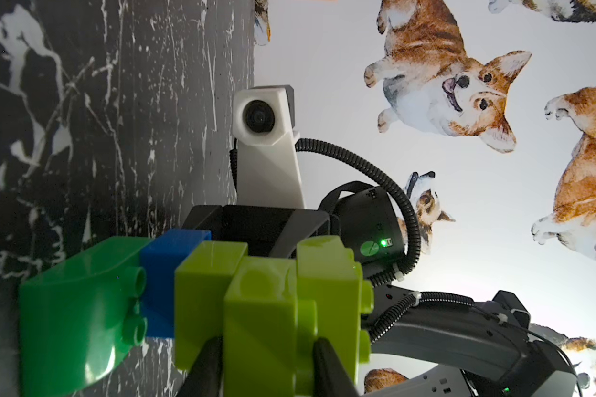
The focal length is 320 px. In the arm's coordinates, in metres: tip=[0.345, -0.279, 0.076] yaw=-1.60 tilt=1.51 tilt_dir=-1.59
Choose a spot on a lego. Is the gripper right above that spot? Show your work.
Lego: at (81, 321)
Going straight down, the gripper lands at: (102, 346)
Error right in the image ≈ -0.001 m
Error up in the image ≈ 0.012 m
Image right, in the arm's axes = (cos(yaw), sin(yaw)) = (cos(-1.60), sin(-1.60)) = (-0.029, -1.000)
Image up, in the arm's axes = (-sin(yaw), cos(yaw)) = (1.000, -0.029)
Move = error right · image right + error up · image up = -0.001 · (-0.029, -1.000) + 0.012 · (1.000, -0.029) = (0.012, 0.001) m
New position = tip + move = (0.345, -0.279) + (0.012, 0.001) = (0.357, -0.278) m
Length of the move = √(0.012² + 0.001²) = 0.012 m
Lined up (within 0.02 m)? 0.012 < 0.02, so yes
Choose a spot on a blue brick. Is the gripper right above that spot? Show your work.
Blue brick: at (174, 245)
Going straight down, the gripper lands at: (102, 346)
Error right in the image ≈ 0.030 m
Error up in the image ≈ 0.013 m
Image right, in the arm's axes = (cos(yaw), sin(yaw)) = (cos(-1.60), sin(-1.60)) = (-0.029, -1.000)
Image up, in the arm's axes = (-sin(yaw), cos(yaw)) = (1.000, -0.029)
Move = error right · image right + error up · image up = 0.030 · (-0.029, -1.000) + 0.013 · (1.000, -0.029) = (0.012, -0.030) m
New position = tip + move = (0.345, -0.279) + (0.012, -0.030) = (0.357, -0.309) m
Length of the move = √(0.012² + (-0.030)²) = 0.032 m
Lined up (within 0.02 m)? 0.032 ≥ 0.02, so no
